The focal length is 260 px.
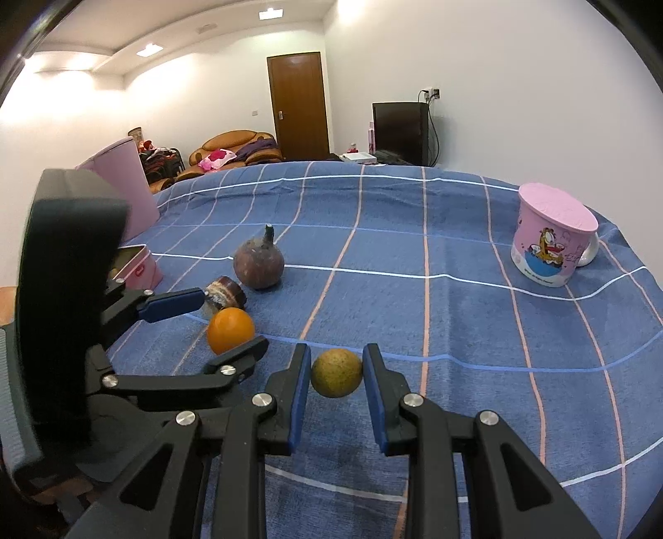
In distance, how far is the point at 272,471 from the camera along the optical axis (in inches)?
4.33

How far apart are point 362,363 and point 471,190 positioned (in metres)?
0.29

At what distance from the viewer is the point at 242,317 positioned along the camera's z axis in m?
0.17

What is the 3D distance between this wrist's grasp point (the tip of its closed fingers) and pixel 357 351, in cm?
4.4

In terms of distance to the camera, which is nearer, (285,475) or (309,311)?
(285,475)

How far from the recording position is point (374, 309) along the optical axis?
20.1 centimetres

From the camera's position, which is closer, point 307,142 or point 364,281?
point 364,281

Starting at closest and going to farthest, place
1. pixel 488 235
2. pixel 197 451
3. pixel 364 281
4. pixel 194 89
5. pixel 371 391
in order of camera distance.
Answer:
pixel 197 451 < pixel 371 391 < pixel 364 281 < pixel 488 235 < pixel 194 89

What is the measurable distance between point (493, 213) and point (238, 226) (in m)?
0.36

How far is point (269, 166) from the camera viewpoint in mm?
399

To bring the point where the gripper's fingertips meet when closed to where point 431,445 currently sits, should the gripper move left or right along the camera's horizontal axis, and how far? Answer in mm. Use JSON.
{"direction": "right", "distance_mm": 25}

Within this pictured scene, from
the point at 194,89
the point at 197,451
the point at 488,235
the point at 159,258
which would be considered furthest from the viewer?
the point at 194,89

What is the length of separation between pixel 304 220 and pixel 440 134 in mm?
1446

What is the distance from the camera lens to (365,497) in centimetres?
9.6

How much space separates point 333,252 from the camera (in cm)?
27.5

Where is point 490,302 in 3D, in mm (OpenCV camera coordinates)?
(138, 15, 194)

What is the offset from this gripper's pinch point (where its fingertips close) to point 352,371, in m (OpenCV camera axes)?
(0.007, 0.004, -0.015)

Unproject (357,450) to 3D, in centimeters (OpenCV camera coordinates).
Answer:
(1.3, 9.0, 11.7)

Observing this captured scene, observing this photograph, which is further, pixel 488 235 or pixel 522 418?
pixel 488 235

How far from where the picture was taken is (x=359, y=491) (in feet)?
0.32

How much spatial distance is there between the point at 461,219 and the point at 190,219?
0.45 metres

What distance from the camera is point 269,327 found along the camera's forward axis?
0.20 m

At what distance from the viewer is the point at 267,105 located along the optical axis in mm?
3316

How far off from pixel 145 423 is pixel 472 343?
7.85 inches

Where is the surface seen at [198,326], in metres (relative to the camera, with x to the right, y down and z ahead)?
(-0.121, 0.037, 0.203)

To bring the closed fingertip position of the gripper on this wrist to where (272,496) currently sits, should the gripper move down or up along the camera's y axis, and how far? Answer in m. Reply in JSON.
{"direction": "down", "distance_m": 0.076}

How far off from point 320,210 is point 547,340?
317mm
